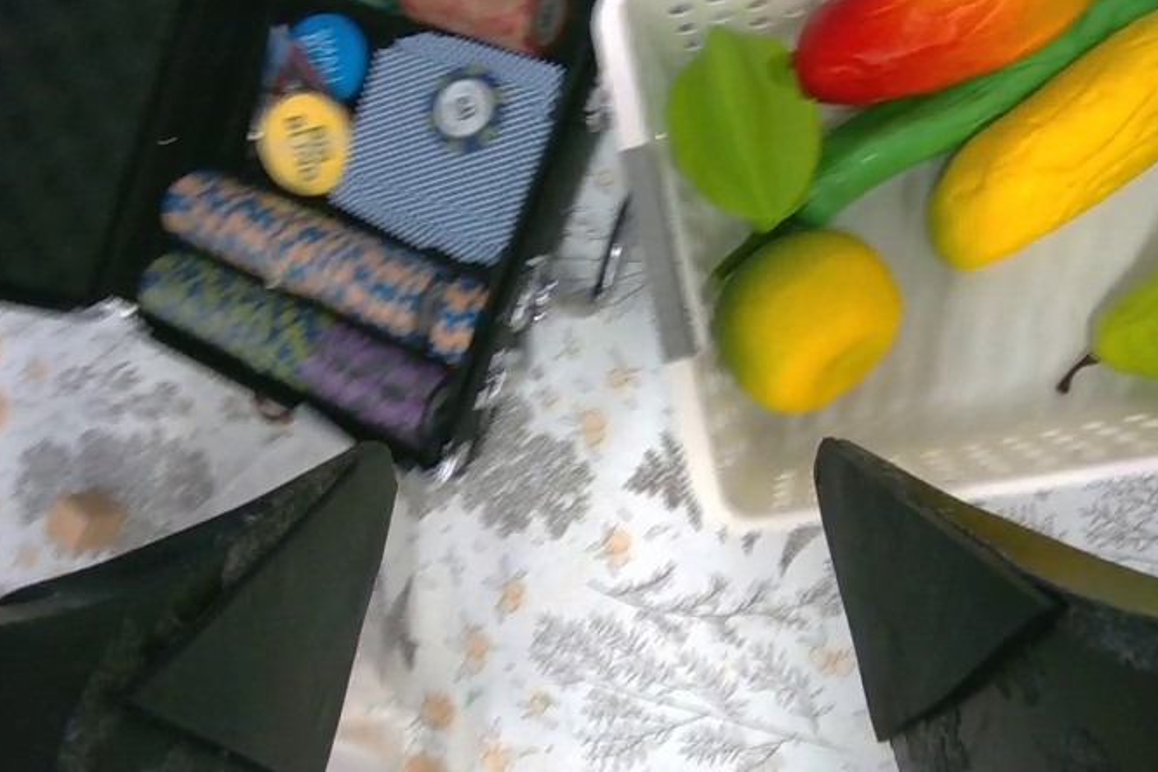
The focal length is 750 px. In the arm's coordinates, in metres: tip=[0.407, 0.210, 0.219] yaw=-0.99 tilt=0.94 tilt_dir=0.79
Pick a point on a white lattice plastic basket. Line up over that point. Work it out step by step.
White lattice plastic basket: pixel (691, 407)
Spot straight below the gripper: (704, 427)
Offset right in the image ≈ -0.004 m
Offset up in the image ≈ 0.006 m
Image right, in the arm's axes = (cos(yaw), sin(yaw)) = (cos(-0.99), sin(-0.99)) = (0.549, -0.836)
Image up, in the arm's axes = (-sin(yaw), cos(yaw)) = (0.836, 0.549)
Move = offset right × image right + offset up × image up = -0.004 × (0.549, -0.836) + 0.006 × (0.836, 0.549) = (0.003, 0.007) m
Target = tip + move = (0.407, 0.210) + (0.003, 0.007) = (0.410, 0.217) m
Distance to move = √(0.003² + 0.007²) = 0.008 m
Lined up to begin with (within 0.02 m)? 0.008 < 0.02, so yes
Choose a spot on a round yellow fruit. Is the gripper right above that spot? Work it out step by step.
Round yellow fruit: pixel (807, 319)
Spot straight below the gripper: (704, 427)
Offset right in the image ≈ 0.036 m
Offset up in the image ≈ 0.039 m
Image right, in the arm's axes = (cos(yaw), sin(yaw)) = (cos(-0.99), sin(-0.99)) = (0.549, -0.836)
Image up, in the arm's axes = (-sin(yaw), cos(yaw)) = (0.836, 0.549)
Move = offset right × image right + offset up × image up = 0.036 × (0.549, -0.836) + 0.039 × (0.836, 0.549) = (0.052, -0.009) m
Target = tip + move = (0.407, 0.210) + (0.052, -0.009) = (0.459, 0.201) m
Distance to move = √(0.052² + (-0.009)²) = 0.053 m
Lined up (within 0.02 m)? 0.053 ≥ 0.02, so no
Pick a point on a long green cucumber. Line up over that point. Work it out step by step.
Long green cucumber: pixel (941, 120)
Spot straight below the gripper: (704, 427)
Offset right in the image ≈ 0.087 m
Offset up in the image ≈ 0.119 m
Image right, in the arm's axes = (cos(yaw), sin(yaw)) = (cos(-0.99), sin(-0.99)) = (0.549, -0.836)
Image up, in the arm's axes = (-sin(yaw), cos(yaw)) = (0.836, 0.549)
Move = offset right × image right + offset up × image up = 0.087 × (0.549, -0.836) + 0.119 × (0.836, 0.549) = (0.147, -0.007) m
Target = tip + move = (0.407, 0.210) + (0.147, -0.007) = (0.554, 0.203) m
Distance to move = √(0.147² + (-0.007)²) = 0.147 m
Lined up to begin with (within 0.02 m)? 0.147 ≥ 0.02, so no
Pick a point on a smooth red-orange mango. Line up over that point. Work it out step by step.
Smooth red-orange mango: pixel (948, 9)
Spot straight below the gripper: (704, 427)
Offset right in the image ≈ 0.085 m
Offset up in the image ≈ 0.145 m
Image right, in the arm's axes = (cos(yaw), sin(yaw)) = (cos(-0.99), sin(-0.99)) = (0.549, -0.836)
Image up, in the arm's axes = (-sin(yaw), cos(yaw)) = (0.836, 0.549)
Move = offset right × image right + offset up × image up = 0.085 × (0.549, -0.836) + 0.145 × (0.836, 0.549) = (0.168, 0.009) m
Target = tip + move = (0.407, 0.210) + (0.168, 0.009) = (0.575, 0.219) m
Distance to move = √(0.168² + 0.009²) = 0.168 m
Lined up to begin with (within 0.02 m)? 0.168 ≥ 0.02, so no
